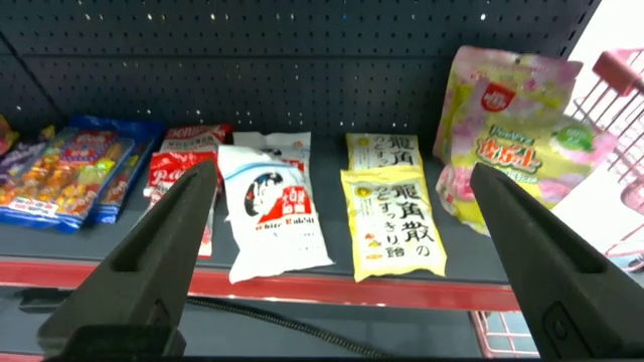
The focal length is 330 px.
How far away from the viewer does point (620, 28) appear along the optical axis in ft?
1.27

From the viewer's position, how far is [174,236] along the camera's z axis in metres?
0.09

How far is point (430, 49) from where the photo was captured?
16.47 inches

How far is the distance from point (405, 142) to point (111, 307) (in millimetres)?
467

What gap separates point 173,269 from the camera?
89mm

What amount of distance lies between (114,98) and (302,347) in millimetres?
542

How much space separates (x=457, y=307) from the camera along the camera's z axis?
0.38 m

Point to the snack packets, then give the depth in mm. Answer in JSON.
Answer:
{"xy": [272, 216], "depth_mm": 387}

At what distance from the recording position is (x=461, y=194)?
408mm

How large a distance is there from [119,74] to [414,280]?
48.3 centimetres

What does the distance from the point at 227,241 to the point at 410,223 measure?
22.1 centimetres

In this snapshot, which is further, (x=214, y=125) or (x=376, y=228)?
(x=214, y=125)

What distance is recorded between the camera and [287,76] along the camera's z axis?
1.506 feet

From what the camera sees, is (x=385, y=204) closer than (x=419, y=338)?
Yes

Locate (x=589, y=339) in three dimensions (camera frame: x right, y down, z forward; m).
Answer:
(0.058, 0.033, 0.071)

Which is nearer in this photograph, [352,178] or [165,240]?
[165,240]

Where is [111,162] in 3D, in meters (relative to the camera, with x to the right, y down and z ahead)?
(-0.294, -0.034, 0.460)

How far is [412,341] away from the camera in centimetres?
63.6
